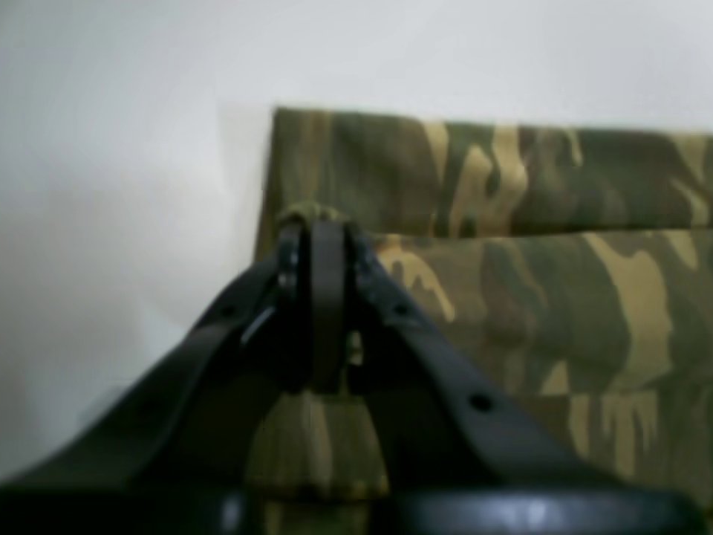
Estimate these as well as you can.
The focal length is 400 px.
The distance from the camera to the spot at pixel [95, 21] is 0.167 metres.
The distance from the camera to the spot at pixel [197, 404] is 0.061 metres.
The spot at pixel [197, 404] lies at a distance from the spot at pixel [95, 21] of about 0.190 metres.
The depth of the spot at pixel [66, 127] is 0.160 metres.
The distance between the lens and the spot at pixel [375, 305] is 0.088 metres.
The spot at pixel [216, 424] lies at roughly 0.068 metres from the camera.
